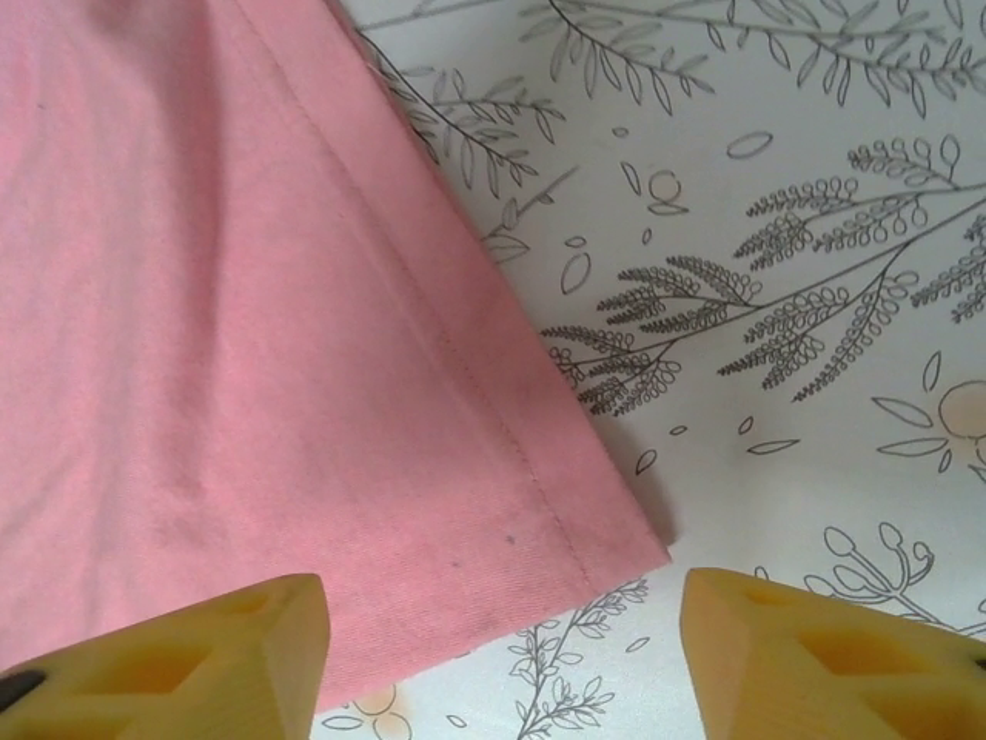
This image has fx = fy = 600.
**How far is the pink cloth at [275, 369] beyond where the jaws currently end, along the gripper axis?**
~0.061 meters

**Is the pink cloth at [275, 369] to the gripper's left or to its right?**
Left

